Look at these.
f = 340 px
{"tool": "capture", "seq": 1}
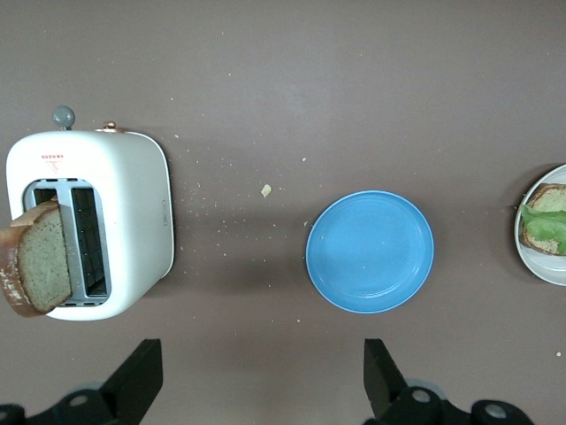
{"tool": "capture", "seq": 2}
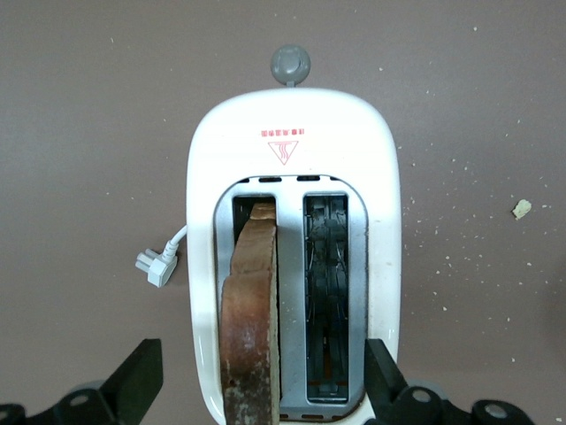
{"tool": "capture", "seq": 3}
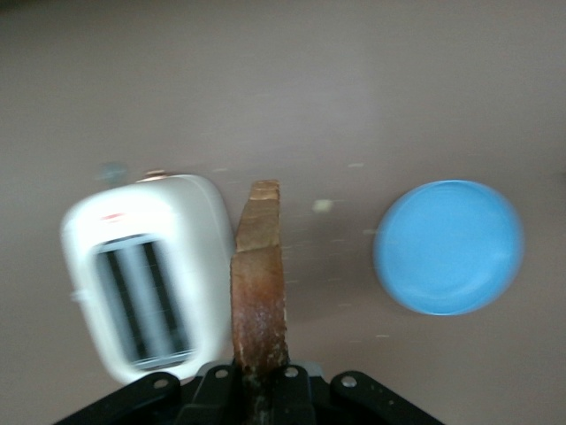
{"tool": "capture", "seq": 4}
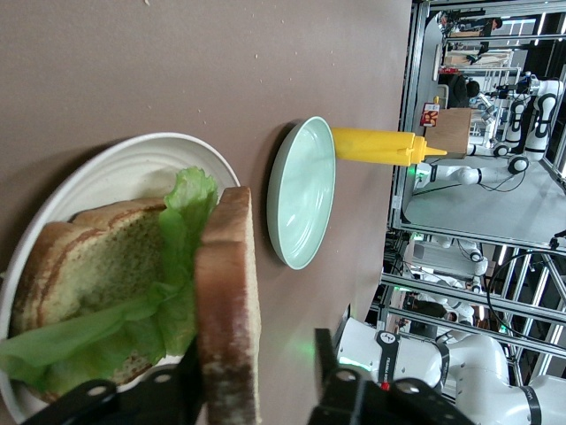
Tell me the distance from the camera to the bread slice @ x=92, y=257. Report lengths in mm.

approx. 179mm

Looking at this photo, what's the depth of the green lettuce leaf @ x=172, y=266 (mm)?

approx. 213mm

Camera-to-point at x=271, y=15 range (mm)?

approx. 348mm

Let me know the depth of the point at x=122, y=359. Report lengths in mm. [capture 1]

approx. 595mm

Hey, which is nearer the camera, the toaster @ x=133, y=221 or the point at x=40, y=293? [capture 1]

the point at x=40, y=293

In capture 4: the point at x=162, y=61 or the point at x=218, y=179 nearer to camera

the point at x=162, y=61

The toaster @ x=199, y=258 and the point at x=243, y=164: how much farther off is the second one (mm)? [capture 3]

approx. 125mm

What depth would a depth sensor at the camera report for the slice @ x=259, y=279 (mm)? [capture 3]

approx. 121mm

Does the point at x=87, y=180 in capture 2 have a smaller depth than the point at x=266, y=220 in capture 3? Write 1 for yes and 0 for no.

0

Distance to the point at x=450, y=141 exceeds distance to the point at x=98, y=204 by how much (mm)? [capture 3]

approx. 141mm

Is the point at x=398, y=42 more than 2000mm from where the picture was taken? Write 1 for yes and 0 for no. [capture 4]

0

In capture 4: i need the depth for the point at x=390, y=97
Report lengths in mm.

approx. 1071mm

